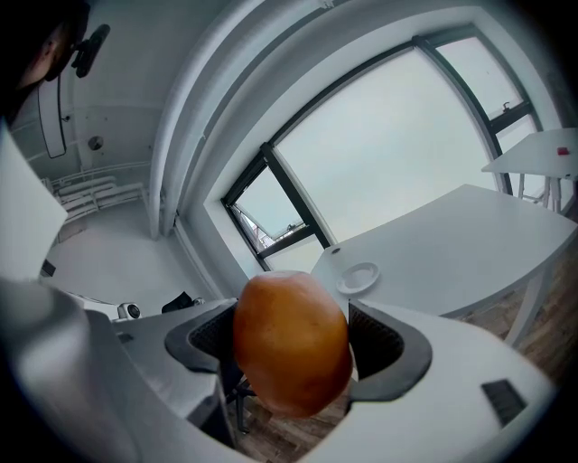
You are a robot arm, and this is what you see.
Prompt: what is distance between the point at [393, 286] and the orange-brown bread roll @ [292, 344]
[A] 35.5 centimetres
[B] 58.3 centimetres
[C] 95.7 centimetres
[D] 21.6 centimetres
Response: [A]

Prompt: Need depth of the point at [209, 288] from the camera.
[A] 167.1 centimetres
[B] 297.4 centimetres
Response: [A]

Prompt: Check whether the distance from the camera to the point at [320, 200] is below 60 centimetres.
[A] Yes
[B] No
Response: [B]

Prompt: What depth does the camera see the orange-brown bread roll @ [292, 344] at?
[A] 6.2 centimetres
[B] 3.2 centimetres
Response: [A]

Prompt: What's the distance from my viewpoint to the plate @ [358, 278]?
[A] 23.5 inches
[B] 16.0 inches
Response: [B]

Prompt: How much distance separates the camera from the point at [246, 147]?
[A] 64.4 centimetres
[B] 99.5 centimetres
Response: [B]

